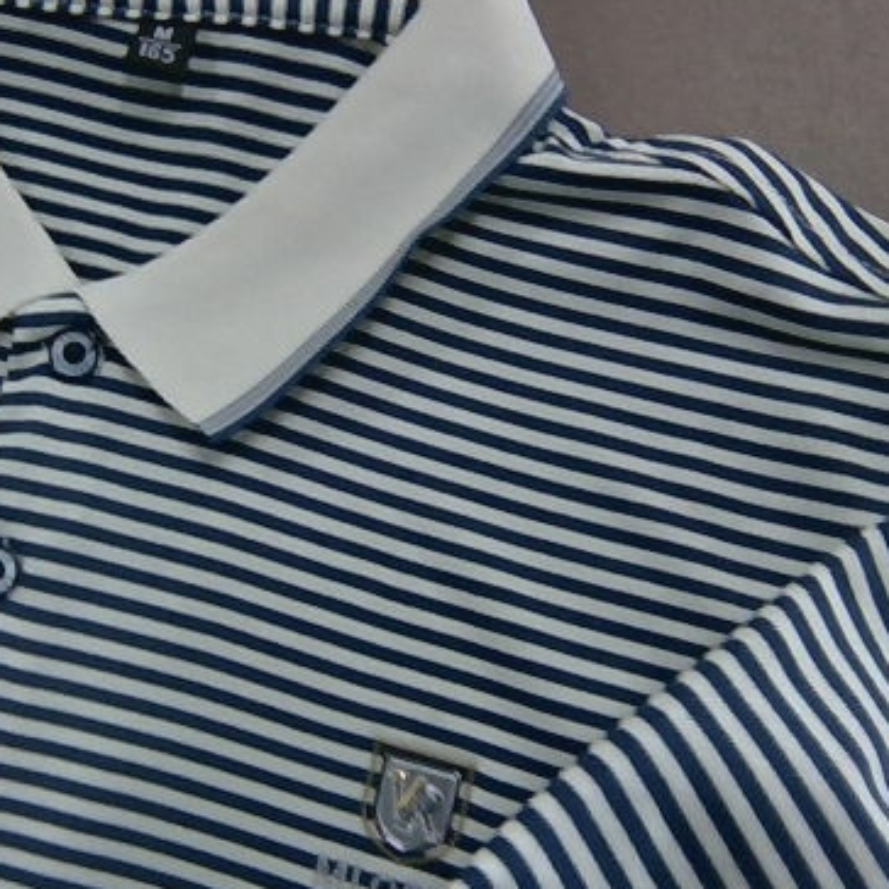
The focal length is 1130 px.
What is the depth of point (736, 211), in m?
0.235
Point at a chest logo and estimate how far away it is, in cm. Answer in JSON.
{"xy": [418, 794], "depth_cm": 22.4}
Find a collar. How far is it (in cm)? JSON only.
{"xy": [228, 316], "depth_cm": 24.7}
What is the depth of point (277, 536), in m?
0.239
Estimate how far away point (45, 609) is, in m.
0.237
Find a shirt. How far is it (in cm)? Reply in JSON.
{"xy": [216, 514], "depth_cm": 24.2}
